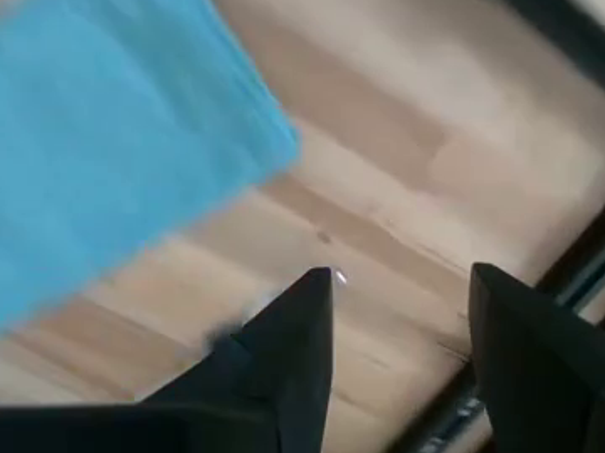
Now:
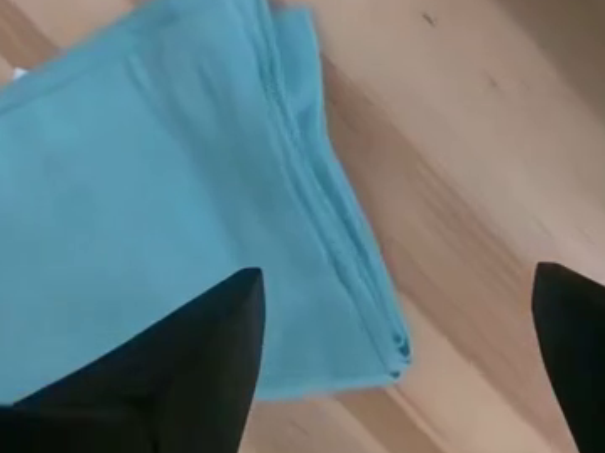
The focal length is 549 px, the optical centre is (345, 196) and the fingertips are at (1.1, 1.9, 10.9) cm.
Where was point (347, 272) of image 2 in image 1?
[255, 98]
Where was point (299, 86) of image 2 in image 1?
out of view
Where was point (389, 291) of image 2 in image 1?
[277, 102]
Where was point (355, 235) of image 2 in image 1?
[250, 69]
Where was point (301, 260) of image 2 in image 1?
[222, 96]
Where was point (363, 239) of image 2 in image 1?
[255, 70]
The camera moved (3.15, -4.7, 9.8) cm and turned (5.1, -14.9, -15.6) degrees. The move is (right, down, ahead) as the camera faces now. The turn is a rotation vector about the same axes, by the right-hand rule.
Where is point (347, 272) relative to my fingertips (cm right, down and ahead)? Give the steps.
In image 1: (255, 98)
Lens distortion: small
With the camera's turn undone = (255, 98) rotated by (-5.1, 14.9, 15.6) degrees = (420, 147)
Disparity in y = 147 − 272 = -125 px
Pixels from centre = 147 − 196 = -49 px
Depth = (focal length × move down − pixels from centre × move ahead) ÷ disparity = (549 × (-4.7) − (-49) × 9.8) ÷ (-125) = (-2580.3 − (-480.2)) ÷ (-125) = -2100.1 ÷ (-125) = 16.8 cm
Right of the camera = (x − centre x) × depth ÷ focal length = (347 − 345) × 16.8 ÷ 549 = 0.1 cm
Down from the camera = (y − centre y) × depth ÷ focal length = (272 − 196) × 16.8 ÷ 549 = 2.3 cm
From the fingertips = (right, down, depth) − fingertips = (0.1, 2.3, 16.8) − (1.1, 1.9, 10.9) = (-1.0, 0.4, 5.9) cm
Between the fingers? no
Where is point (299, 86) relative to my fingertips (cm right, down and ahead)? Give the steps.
In image 1: out of view, so can't triangulate
Depth ≈ 14.7 cm
Right of the camera = (x − centre x) × depth ÷ focal length = (299 − 345) × 14.7 ÷ 549 = -1.2 cm
Down from the camera = (y − centre y) × depth ÷ focal length = (86 − 196) × 14.7 ÷ 549 = -2.9 cm
From the fingertips = (right, down, depth) − fingertips = (-1.2, -2.9, 14.7) − (1.1, 1.9, 10.9) = (-2.3, -4.8, 3.8) cm
Between the fingers? no
